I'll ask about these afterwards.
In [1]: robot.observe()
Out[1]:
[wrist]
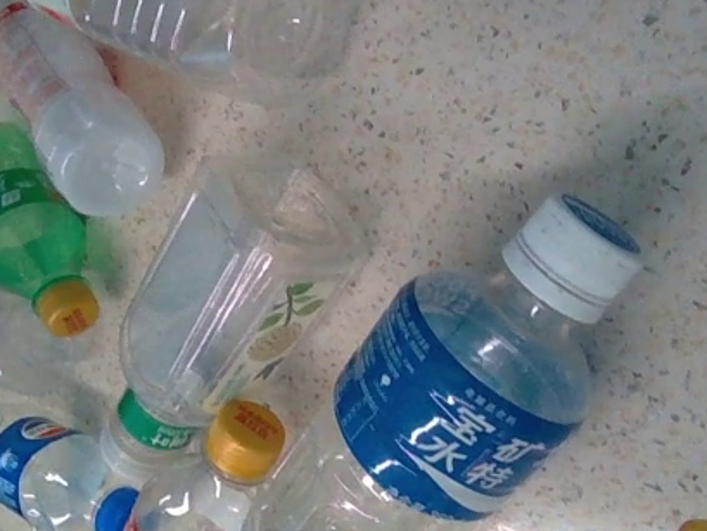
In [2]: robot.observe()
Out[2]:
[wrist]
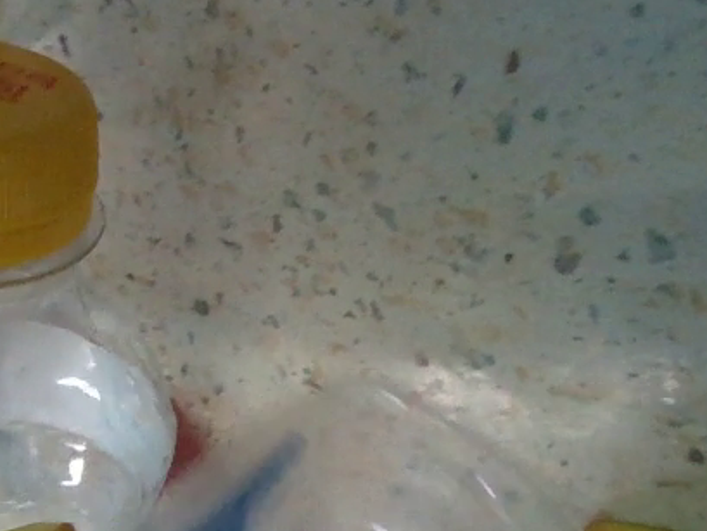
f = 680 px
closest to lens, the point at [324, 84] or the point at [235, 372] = The point at [324, 84].
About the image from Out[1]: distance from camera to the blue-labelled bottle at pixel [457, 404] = 17.1 centimetres.
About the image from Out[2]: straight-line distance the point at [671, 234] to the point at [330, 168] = 4.2 centimetres.
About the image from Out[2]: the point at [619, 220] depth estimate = 7.4 centimetres.
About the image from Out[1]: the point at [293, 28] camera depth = 24.4 centimetres.
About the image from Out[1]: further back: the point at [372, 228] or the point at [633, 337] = The point at [372, 228].
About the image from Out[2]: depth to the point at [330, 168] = 9.1 centimetres.
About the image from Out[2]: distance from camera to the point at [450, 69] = 7.8 centimetres.
